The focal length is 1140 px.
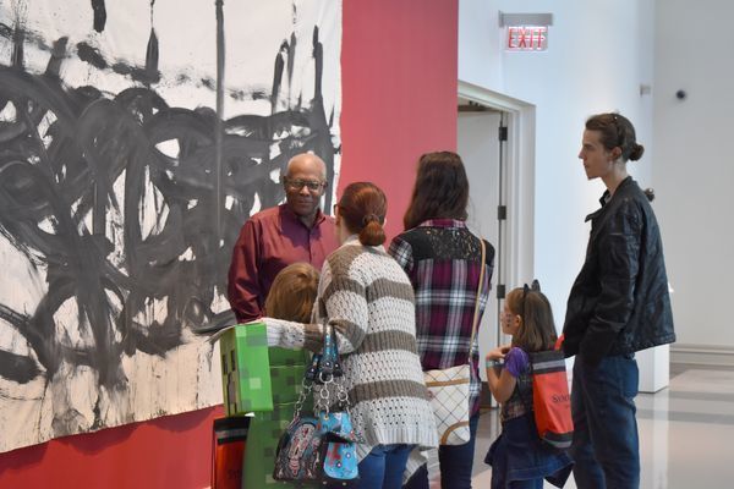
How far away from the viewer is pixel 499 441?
444 centimetres

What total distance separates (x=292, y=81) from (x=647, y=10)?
10473 mm

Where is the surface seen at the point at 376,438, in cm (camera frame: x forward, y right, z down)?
(310, 2, 53)

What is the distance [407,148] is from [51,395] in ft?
10.8

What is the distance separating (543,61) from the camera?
10023 millimetres

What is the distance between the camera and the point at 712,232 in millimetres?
14703

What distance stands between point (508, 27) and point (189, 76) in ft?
16.5

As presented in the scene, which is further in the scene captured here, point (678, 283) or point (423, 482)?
point (678, 283)

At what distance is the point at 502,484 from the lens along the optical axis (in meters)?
4.40

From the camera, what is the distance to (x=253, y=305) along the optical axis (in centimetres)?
425

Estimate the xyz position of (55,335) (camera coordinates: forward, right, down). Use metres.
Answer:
(3.93, -1.07, 0.31)

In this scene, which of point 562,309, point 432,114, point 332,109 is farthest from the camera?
point 562,309

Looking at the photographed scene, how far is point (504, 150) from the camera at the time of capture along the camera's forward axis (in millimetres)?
9812

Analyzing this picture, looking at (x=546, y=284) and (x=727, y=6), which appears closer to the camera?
(x=546, y=284)

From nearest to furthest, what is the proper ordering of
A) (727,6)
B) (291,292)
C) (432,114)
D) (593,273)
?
(291,292) → (593,273) → (432,114) → (727,6)

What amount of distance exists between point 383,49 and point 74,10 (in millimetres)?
2699

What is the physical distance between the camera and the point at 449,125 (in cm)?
733

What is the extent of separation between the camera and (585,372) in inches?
159

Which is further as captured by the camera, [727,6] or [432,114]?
[727,6]

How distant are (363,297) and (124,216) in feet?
4.90

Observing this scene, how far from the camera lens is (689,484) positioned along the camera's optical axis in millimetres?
6492

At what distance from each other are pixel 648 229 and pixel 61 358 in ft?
6.91

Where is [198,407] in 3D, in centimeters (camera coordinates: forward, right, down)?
(479, -71, 69)
